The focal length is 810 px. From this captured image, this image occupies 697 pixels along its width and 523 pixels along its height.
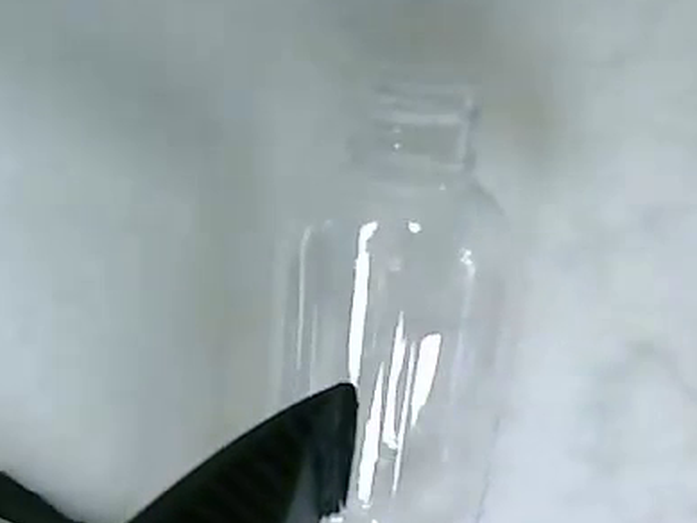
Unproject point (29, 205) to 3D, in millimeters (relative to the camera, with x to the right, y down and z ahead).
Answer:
(-60, -10, 159)

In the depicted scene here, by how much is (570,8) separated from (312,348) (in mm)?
81

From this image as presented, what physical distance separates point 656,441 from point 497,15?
0.315ft

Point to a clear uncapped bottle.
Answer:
(396,428)

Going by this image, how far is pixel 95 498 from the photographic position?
18.9cm

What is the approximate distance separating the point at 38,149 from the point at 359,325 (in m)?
0.068

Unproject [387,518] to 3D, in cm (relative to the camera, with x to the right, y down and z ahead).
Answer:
(0.9, 6.0, 18.5)

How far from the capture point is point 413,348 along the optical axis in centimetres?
16.5

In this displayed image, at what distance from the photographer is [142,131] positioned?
0.151 metres

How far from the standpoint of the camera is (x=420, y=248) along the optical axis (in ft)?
0.511

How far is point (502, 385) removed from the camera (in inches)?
6.57

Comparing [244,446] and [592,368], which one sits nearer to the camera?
[244,446]

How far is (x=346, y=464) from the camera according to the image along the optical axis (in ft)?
0.428

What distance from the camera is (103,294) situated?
166 mm

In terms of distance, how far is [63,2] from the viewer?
0.143 m
